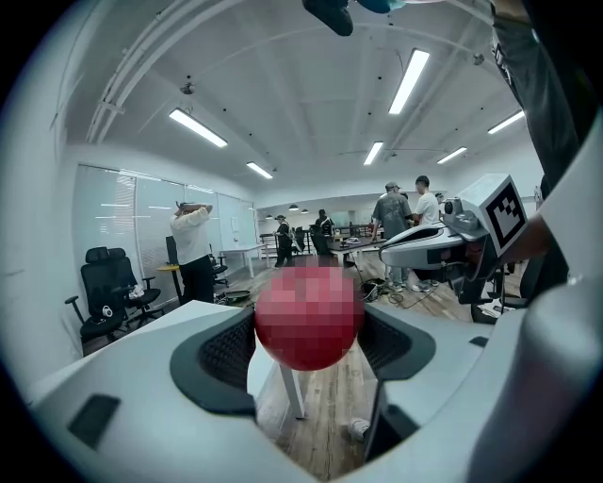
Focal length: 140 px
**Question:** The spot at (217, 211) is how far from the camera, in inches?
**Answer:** 135.0

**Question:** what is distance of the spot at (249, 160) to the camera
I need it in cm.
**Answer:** 400.7

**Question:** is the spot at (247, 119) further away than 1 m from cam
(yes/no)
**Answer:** Yes

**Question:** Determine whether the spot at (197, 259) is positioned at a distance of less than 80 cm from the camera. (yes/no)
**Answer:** No

